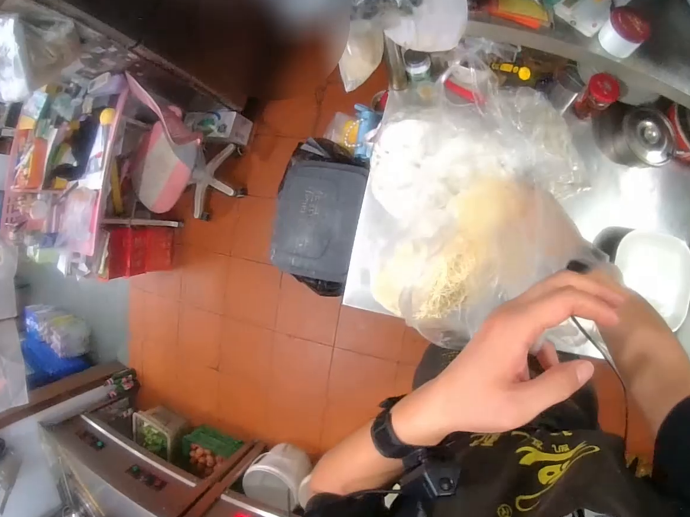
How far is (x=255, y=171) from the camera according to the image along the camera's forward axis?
1701mm

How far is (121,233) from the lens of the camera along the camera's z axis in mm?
1501

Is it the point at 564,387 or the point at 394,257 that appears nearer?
the point at 564,387

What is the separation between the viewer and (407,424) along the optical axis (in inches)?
9.98

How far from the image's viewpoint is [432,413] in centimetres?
23.3

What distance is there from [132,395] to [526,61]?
8.644ft

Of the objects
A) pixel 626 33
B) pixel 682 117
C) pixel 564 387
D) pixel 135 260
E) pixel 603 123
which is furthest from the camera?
pixel 135 260

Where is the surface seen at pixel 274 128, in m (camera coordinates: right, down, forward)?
(-0.366, -0.640, 1.697)

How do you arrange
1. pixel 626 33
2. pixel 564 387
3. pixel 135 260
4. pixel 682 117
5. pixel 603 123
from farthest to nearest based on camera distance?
pixel 135 260, pixel 603 123, pixel 682 117, pixel 626 33, pixel 564 387

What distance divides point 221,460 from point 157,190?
133.5 cm

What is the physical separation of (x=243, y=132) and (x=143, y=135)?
53.2 centimetres

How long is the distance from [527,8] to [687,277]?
0.613 metres

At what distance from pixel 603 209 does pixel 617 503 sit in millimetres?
655

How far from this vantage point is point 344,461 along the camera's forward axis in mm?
346

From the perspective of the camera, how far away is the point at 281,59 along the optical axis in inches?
63.46

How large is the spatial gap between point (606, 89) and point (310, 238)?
0.875 m

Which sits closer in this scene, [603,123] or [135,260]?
[603,123]

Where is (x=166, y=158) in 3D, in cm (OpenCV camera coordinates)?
(-78.7, -43.9, 140.4)

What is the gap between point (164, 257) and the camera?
5.834 feet

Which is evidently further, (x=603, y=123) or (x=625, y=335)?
(x=603, y=123)

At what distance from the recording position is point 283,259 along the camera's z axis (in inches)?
44.07

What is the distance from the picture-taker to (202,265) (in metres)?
1.848

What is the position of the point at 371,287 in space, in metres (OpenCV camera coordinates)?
(0.052, 0.056, 0.710)
